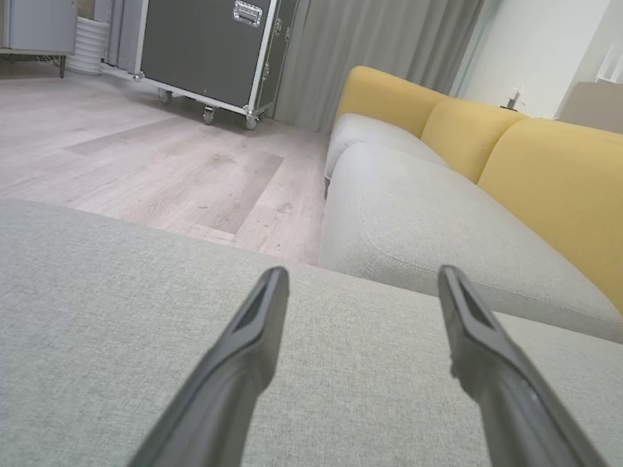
Q1. Okay, how far behind the surface at (41, 166) does the surface at (458, 163) sit? (Unit: m) Number only.
A1. 0.47

Q2. Compared with the surface at (106, 114), is the surface at (295, 59) closer to the camera? Reply YES or NO.
A2. NO

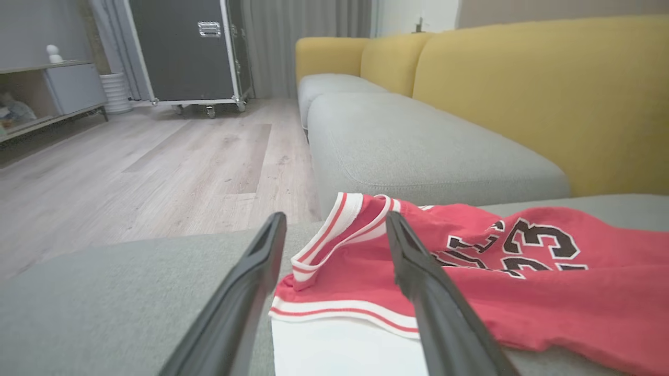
Q3. Okay, how far behind the surface at (174, 227) does the surface at (279, 32) sit? (Unit: m) Number only.
A3. 2.03

Q4. Compared with the yellow backrest at (548, 94), is the surface at (507, 16) closer to the camera? Reply YES or NO.
A4. NO

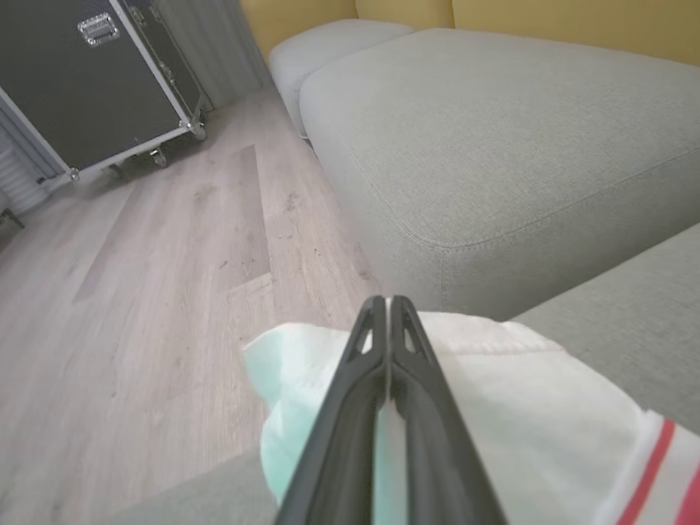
Q5. Okay, how far behind the surface at (167, 116) does the surface at (181, 56) sit? (Unit: m) Number only.
A5. 0.63

Q6. Compared with the surface at (236, 416), is the pale wooden floor at (139, 292) closer to the camera? Reply YES or NO.
A6. NO

